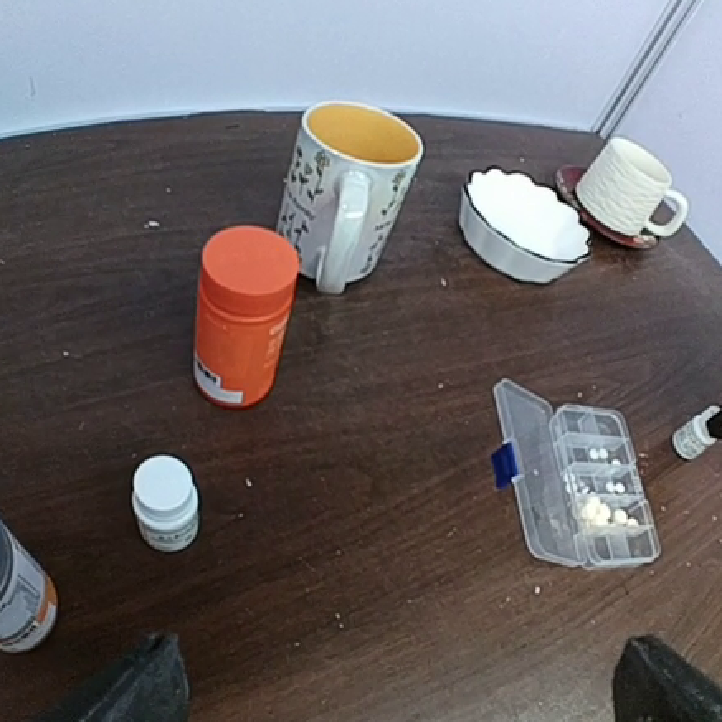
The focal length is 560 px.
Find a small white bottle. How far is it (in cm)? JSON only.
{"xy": [162, 484], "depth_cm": 24.3}
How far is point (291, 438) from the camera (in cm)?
34.6
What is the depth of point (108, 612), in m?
0.250
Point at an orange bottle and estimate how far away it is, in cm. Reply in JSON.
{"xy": [247, 280], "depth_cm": 26.7}
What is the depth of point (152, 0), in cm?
41.5
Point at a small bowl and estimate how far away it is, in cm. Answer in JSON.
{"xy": [516, 261], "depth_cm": 49.0}
